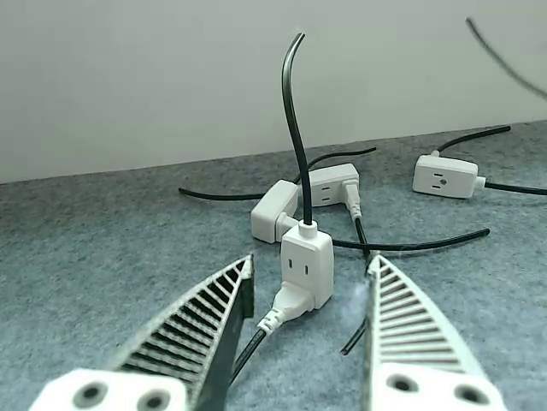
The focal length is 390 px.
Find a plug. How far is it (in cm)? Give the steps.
Position in the image: (439, 175)
Edge pixels: (414, 169), (484, 182)
Apparent size = √((484 − 414)² + (182 − 169)²) = 71 px
Real size ≈ 5.9 cm
Depth = focal length × real size ÷ apparent size = 390 × 5.9 ÷ 71 = 32.4 cm
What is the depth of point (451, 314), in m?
0.236
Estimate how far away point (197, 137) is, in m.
0.443
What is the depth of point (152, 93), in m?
0.410
